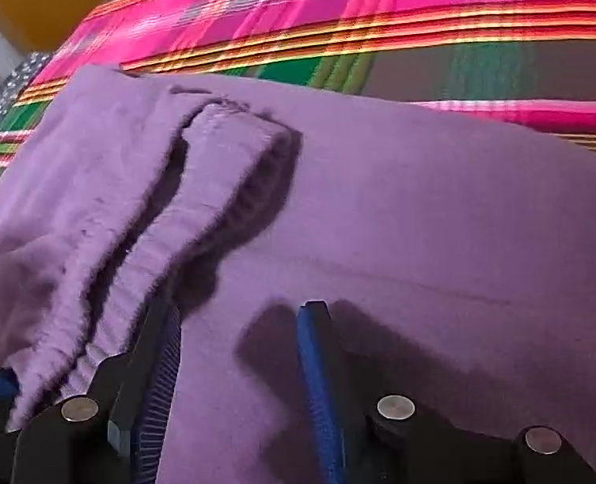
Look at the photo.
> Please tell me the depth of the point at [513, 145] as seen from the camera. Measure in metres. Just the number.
0.130
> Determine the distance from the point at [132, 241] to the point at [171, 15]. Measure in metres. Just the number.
0.265
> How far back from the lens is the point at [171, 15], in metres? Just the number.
0.353
